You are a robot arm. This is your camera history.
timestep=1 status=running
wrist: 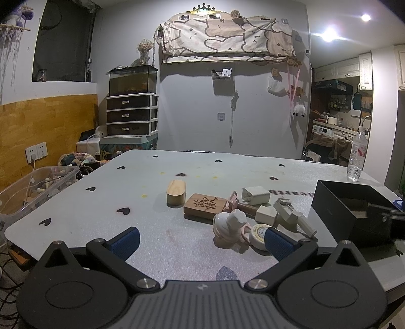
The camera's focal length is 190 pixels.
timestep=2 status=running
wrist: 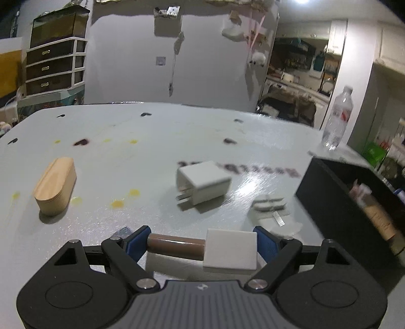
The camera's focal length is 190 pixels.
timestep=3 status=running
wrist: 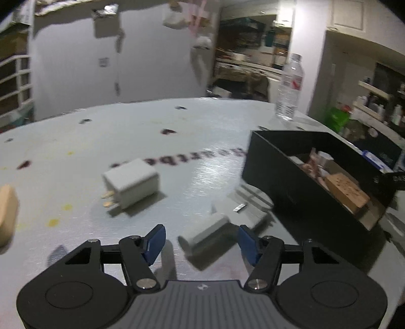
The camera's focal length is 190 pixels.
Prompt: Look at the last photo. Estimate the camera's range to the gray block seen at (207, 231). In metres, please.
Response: 0.143m

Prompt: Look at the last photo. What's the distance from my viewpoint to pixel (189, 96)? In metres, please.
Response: 1.119m

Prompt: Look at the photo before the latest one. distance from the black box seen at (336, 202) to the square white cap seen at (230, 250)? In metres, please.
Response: 0.153m

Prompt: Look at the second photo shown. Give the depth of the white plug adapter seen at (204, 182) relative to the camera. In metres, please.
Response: 0.204m

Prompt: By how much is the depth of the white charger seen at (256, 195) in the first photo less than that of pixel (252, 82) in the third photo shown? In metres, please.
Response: 0.708m

